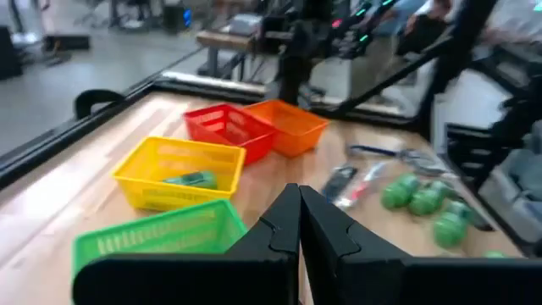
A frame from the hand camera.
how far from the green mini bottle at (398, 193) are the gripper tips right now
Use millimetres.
approx. 427 millimetres
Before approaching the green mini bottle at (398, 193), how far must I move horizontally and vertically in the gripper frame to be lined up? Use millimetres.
right 208 millimetres, down 171 millimetres
